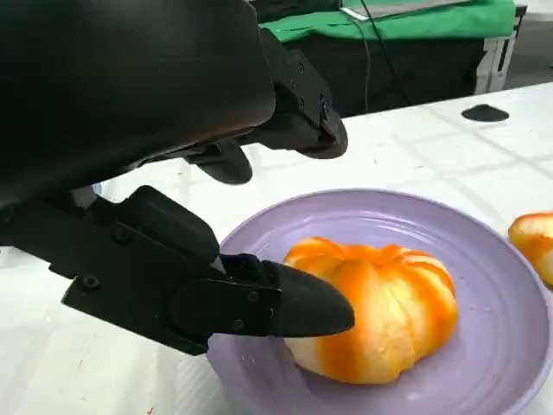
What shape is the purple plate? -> The purple plate is round.
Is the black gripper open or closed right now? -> Open
What's the range from the camera to the spot at (383, 323)? Report lengths in inches. No need to be exact. -> 6 inches
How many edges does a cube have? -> Twelve edges
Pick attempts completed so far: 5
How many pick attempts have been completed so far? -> So far, 5 pick attempts have been completed.
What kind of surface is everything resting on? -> Everything is resting on a white surface with a faint grid pattern.
